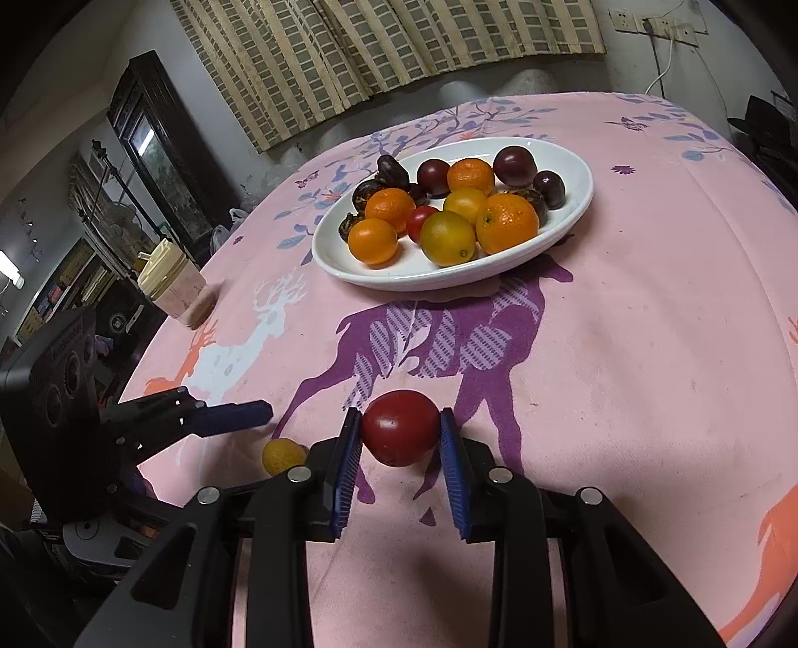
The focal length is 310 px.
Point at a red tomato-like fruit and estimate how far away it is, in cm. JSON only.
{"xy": [400, 434], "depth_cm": 10.8}
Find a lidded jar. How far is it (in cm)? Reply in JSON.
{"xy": [172, 292], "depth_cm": 32.2}
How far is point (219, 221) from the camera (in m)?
1.381
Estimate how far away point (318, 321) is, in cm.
24.4
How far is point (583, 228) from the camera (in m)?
0.186
